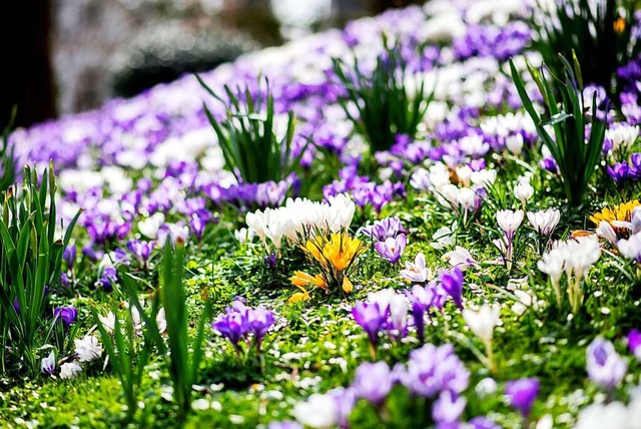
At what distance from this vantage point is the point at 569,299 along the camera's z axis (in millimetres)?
1840

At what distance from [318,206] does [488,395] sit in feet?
3.28

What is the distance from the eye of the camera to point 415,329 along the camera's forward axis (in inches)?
75.7

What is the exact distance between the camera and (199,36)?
50.0 feet

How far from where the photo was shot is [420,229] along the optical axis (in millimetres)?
2785

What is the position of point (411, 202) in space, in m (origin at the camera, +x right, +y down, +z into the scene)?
(0.41, -0.05, 3.07)

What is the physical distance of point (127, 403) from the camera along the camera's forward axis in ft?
5.80

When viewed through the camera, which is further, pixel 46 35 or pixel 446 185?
pixel 46 35

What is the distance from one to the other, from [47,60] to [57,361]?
10.1m

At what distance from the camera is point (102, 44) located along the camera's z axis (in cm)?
1582

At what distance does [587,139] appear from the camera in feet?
8.98

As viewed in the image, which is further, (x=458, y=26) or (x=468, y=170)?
(x=458, y=26)

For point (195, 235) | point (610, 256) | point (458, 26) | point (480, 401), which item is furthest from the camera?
point (458, 26)

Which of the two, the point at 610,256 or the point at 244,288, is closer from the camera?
the point at 610,256

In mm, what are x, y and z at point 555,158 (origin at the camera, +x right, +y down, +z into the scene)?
(836, -198, 2434)

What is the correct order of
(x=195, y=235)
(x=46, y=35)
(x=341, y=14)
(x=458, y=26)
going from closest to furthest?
(x=195, y=235) < (x=458, y=26) < (x=46, y=35) < (x=341, y=14)

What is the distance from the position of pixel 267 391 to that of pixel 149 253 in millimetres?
1218

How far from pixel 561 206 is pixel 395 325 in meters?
1.08

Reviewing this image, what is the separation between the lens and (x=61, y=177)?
193 inches

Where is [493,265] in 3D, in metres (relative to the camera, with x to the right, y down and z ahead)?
(0.57, 0.17, 2.26)

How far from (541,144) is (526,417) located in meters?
1.97

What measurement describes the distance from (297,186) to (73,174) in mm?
2151

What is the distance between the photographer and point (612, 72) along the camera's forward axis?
361 centimetres
